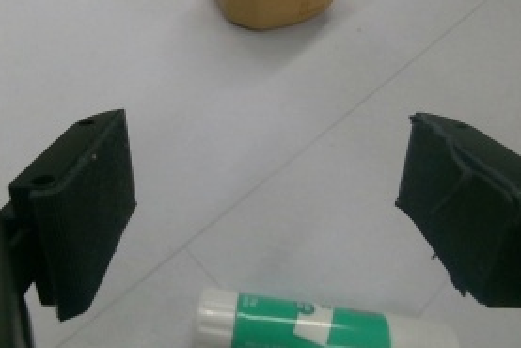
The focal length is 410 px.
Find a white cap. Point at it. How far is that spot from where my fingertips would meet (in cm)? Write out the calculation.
Where the fingertips would meet: at (258, 159), depth ≈ 10.8 cm
White cap: at (217, 301), depth ≈ 15.5 cm
Ahead = object depth - fingertip depth = 15.5 - 10.8 = 4.7 cm
Right of the fingertips ≈ -1.4 cm
Down from the fingertips ≈ 5.2 cm
Straight-line distance = sqrt(ahead^2 + right^2 + down^2) = sqrt(4.7^2 + (-1.4)^2 + 5.2^2) = 7.1 cm
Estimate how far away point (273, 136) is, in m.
0.22
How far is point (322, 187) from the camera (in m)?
0.21
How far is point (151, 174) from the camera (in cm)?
20.8
